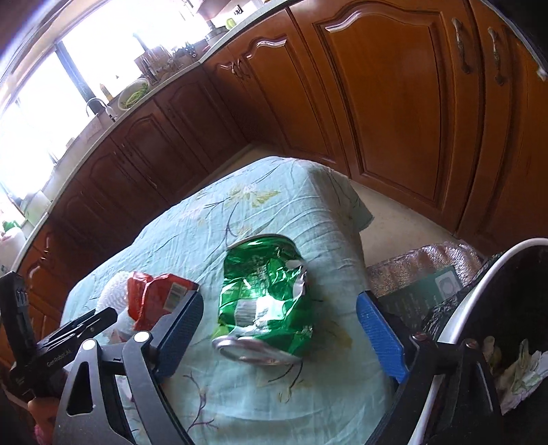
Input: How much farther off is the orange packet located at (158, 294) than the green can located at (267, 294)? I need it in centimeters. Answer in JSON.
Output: {"estimate_cm": 4.0}
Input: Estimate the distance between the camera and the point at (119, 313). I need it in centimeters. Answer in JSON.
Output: {"estimate_cm": 16.2}
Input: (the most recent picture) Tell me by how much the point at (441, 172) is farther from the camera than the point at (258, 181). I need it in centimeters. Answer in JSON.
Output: {"estimate_cm": 14.1}
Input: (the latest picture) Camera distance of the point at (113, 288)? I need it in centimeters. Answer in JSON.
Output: {"estimate_cm": 17.5}
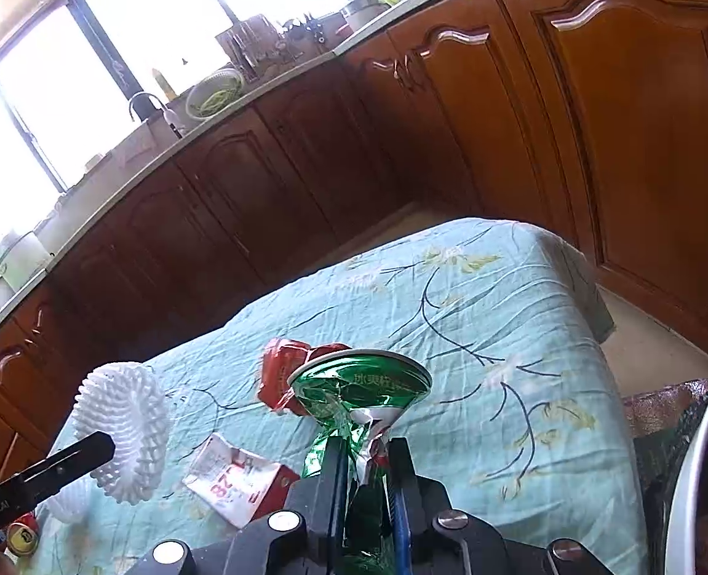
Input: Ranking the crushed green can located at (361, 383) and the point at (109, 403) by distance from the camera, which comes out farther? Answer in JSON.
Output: {"estimate": "point at (109, 403)"}
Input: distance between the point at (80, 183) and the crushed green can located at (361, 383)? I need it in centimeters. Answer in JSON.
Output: {"estimate_cm": 204.0}
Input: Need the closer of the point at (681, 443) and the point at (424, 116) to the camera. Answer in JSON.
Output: {"estimate": "point at (681, 443)"}
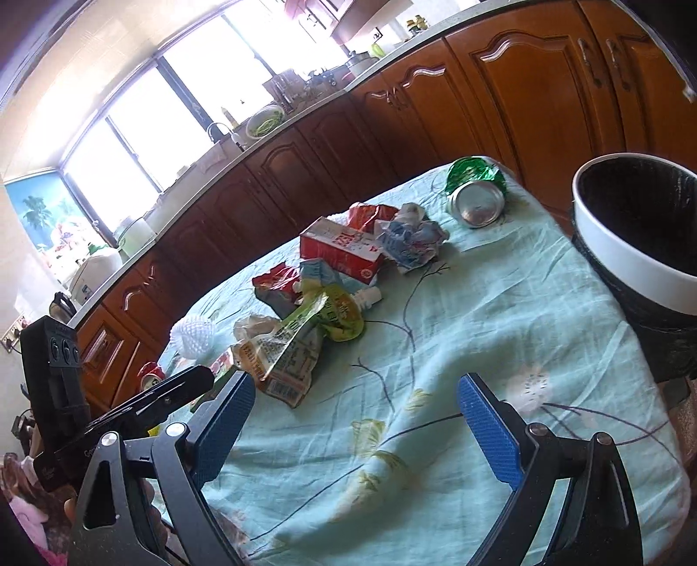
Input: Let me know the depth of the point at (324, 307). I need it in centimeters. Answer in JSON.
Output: {"estimate_cm": 23.0}
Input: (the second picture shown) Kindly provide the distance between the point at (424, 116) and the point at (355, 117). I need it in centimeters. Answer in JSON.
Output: {"estimate_cm": 40.9}
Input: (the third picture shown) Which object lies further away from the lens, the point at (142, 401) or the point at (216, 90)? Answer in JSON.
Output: {"estimate": "point at (216, 90)"}
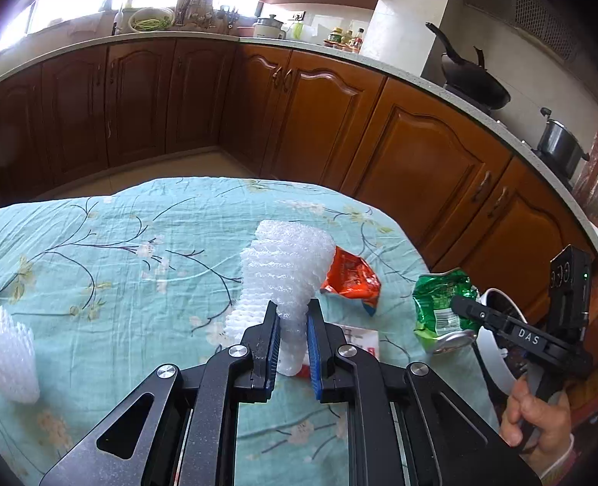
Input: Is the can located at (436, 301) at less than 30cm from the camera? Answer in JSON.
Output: {"estimate": true}
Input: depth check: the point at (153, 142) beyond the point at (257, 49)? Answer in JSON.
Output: {"estimate": true}
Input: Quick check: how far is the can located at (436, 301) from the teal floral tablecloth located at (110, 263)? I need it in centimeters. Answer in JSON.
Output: {"estimate_cm": 31.7}
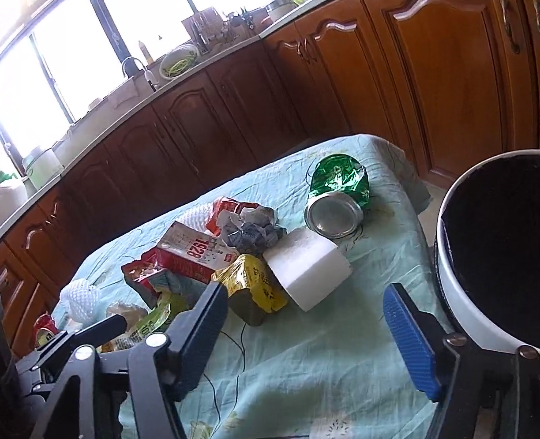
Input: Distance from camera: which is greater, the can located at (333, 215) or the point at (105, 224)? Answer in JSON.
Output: {"estimate": "point at (105, 224)"}
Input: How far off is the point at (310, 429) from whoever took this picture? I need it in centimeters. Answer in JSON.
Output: {"estimate_cm": 13.1}
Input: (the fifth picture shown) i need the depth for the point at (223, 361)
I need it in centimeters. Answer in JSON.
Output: {"estimate_cm": 20.5}
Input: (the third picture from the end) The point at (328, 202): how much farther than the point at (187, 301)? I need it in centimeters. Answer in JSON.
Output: {"estimate_cm": 20.6}
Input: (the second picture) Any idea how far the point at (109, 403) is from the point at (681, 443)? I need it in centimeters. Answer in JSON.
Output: {"estimate_cm": 31.6}
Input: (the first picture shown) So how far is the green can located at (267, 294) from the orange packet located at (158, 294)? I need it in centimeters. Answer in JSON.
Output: {"estimate_cm": 11.1}
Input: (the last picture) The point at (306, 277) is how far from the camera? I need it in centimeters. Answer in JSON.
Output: {"estimate_cm": 17.8}
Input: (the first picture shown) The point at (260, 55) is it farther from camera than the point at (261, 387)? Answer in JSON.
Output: {"estimate": true}
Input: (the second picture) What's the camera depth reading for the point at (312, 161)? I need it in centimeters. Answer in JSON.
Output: {"estimate_cm": 135.9}
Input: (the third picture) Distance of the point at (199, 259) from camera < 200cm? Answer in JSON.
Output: {"estimate": true}
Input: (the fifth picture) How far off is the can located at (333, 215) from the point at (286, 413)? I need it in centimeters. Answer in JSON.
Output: {"estimate_cm": 16.7}
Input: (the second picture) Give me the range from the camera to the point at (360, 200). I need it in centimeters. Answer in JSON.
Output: {"estimate_cm": 147.1}
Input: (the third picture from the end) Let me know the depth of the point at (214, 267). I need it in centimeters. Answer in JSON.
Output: {"estimate_cm": 141.1}
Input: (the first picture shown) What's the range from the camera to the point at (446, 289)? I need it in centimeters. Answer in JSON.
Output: {"estimate_cm": 24.9}
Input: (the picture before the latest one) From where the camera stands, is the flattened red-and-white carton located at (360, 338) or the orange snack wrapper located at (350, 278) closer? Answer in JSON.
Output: {"estimate": "flattened red-and-white carton"}
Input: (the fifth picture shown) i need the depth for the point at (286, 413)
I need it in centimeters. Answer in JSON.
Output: {"estimate_cm": 14.2}
